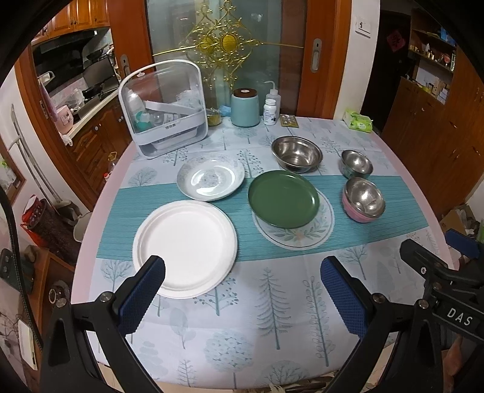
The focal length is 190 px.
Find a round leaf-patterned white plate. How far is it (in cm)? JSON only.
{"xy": [210, 176], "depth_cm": 49.5}
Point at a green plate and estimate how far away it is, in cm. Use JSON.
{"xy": [283, 198], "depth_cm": 44.4}
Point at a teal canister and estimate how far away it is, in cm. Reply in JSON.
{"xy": [244, 107], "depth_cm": 59.8}
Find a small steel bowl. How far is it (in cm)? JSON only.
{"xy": [357, 165], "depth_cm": 48.4}
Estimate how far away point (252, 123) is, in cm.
65.7
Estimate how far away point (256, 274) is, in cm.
33.8
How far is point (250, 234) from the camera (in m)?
0.39
